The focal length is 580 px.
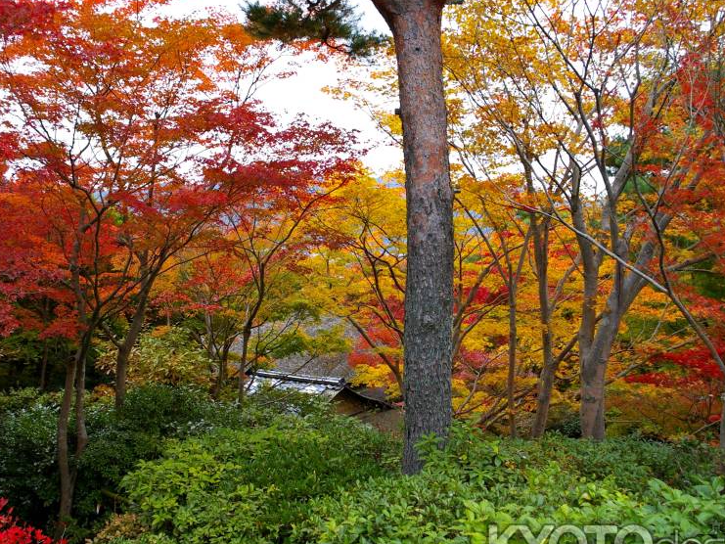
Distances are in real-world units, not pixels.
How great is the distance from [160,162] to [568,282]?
6516 millimetres

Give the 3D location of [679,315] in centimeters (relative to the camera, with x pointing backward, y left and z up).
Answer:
(-899, -468, -65)

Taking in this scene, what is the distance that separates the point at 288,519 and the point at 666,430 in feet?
25.4

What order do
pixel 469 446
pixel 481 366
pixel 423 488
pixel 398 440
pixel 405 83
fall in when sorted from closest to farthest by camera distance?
1. pixel 423 488
2. pixel 469 446
3. pixel 405 83
4. pixel 398 440
5. pixel 481 366

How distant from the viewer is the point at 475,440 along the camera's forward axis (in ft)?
13.3

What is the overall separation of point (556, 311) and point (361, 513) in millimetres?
6927

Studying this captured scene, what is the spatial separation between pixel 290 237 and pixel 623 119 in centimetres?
517

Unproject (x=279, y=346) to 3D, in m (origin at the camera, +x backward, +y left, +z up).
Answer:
(-12.57, 1.83, -1.64)

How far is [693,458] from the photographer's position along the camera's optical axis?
4813 mm

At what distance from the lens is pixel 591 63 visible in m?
5.55

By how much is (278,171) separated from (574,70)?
3.48 metres

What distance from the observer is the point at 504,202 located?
710cm

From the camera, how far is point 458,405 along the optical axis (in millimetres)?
10372

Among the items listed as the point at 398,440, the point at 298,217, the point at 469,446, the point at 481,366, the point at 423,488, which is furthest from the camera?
the point at 481,366

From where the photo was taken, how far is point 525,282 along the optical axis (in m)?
9.26

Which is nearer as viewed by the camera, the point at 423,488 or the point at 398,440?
the point at 423,488

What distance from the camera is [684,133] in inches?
207

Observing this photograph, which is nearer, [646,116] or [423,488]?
[423,488]

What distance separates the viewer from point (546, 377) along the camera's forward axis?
7294mm

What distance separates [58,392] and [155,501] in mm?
6801

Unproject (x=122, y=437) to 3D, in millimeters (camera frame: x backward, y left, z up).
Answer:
(-7405, 3161, -2187)

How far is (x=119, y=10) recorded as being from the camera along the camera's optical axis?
21.0ft

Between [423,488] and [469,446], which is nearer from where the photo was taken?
[423,488]
